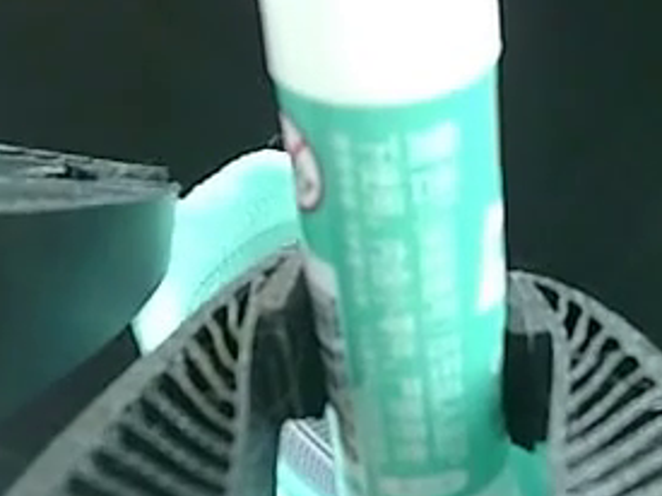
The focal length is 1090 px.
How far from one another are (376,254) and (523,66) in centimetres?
37.7

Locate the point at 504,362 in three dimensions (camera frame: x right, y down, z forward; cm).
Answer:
(1.9, 1.3, 12.4)

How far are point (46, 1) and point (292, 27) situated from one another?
56.6 centimetres

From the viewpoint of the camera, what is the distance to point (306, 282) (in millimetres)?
121

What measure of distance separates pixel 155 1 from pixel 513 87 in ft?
0.74

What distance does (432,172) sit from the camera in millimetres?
103

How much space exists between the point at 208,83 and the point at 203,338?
430 millimetres

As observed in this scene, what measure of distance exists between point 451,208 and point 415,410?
25 mm

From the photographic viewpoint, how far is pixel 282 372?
4.75 inches

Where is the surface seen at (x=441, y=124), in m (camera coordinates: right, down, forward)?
(0.010, -0.011, 0.100)

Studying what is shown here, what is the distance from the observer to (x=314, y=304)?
123mm

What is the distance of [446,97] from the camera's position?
99 millimetres

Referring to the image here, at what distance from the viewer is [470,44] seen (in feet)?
0.32

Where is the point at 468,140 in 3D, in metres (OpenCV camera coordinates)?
(0.013, -0.010, 0.103)

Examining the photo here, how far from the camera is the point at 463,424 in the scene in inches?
4.85

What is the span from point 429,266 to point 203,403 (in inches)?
0.99

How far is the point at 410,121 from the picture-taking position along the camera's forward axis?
9.9cm

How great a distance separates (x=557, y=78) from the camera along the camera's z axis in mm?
457
